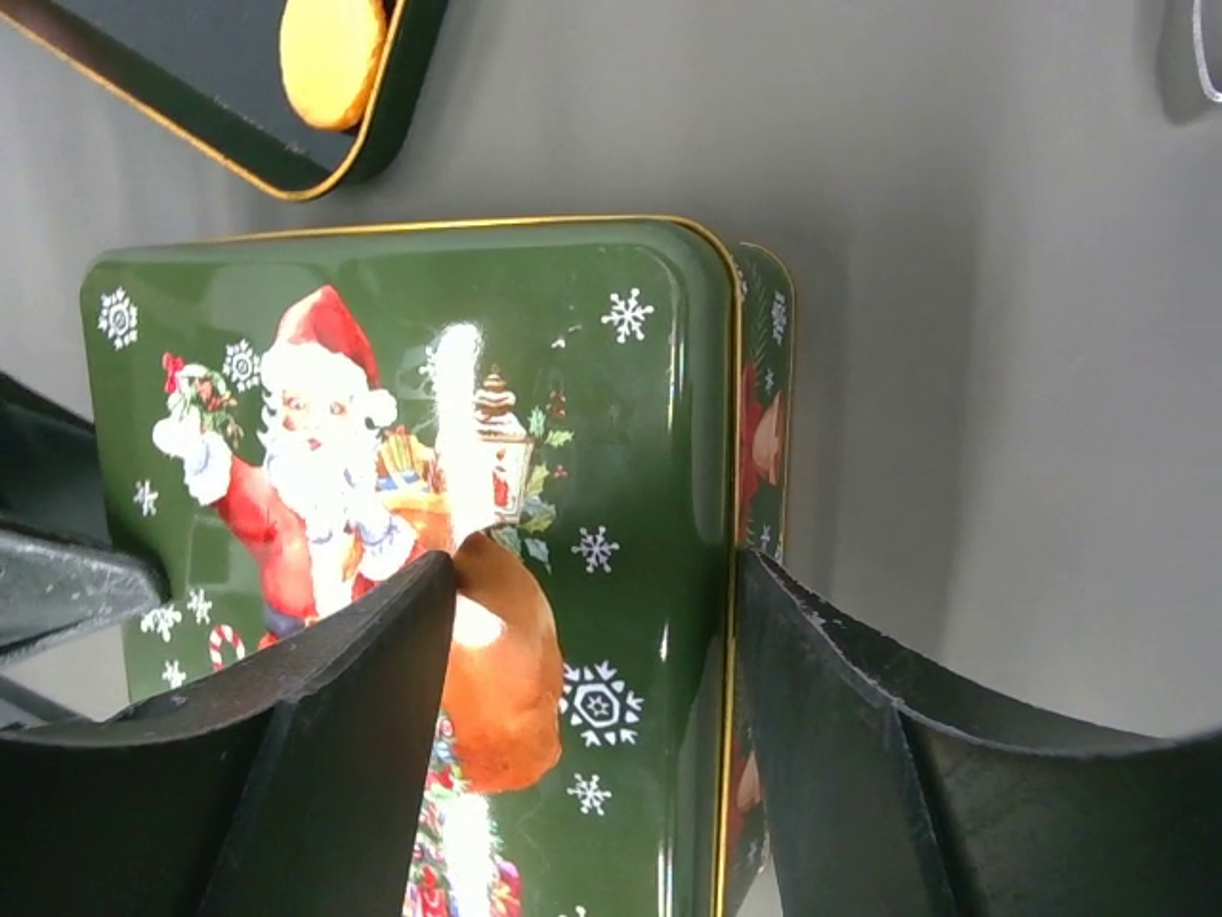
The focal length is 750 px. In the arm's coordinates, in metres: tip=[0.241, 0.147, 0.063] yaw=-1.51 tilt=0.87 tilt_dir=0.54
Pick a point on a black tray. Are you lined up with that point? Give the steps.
Black tray: pixel (193, 62)
Where the gripper would land if it went straight down: (592, 566)
Error right in the image ≈ -0.180 m
Error up in the image ≈ 0.141 m
Image right, in the arm's axes = (cos(yaw), sin(yaw)) = (cos(-1.51), sin(-1.51)) = (0.061, -0.998)
Image up, in the arm's axes = (-sin(yaw), cos(yaw)) = (0.998, 0.061)
Move = error right * image right + error up * image up = -0.180 * (0.061, -0.998) + 0.141 * (0.998, 0.061) = (0.130, 0.188) m
Goal = tip + move = (0.241, 0.147) + (0.130, 0.188) = (0.371, 0.335) m
Length of the move = sqrt(0.130^2 + 0.188^2) = 0.229 m
Lined up (within 0.02 m)? 0.229 >= 0.02, so no
